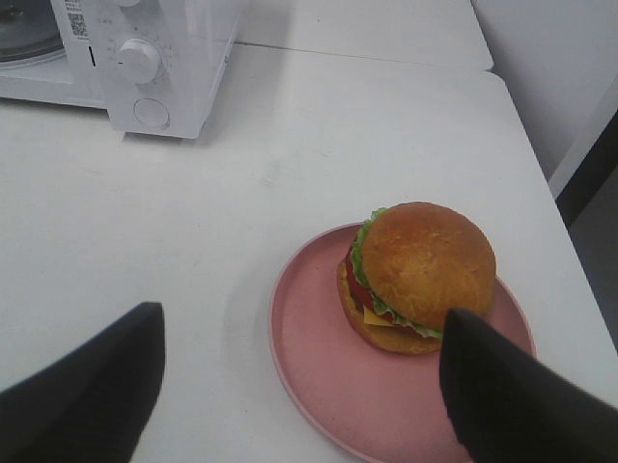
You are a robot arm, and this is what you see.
You're looking through the wrist camera. How would you move to aim straight at the pink plate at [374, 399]? Tell me briefly.

Roughly 50 mm to the right and 177 mm down.

Looking at the image, is the burger situated on the gripper's left or right? Tell me briefly.

Right, no doubt.

Please report the left/right offset of the round button at [151, 113] from the gripper. Answer in a sentence.

I'd say 153 mm to the left.

What is the remaining forward travel for the fingers to reach the round button at [151, 113]? Tell me briefly.

Roughly 402 mm ahead of the tips.

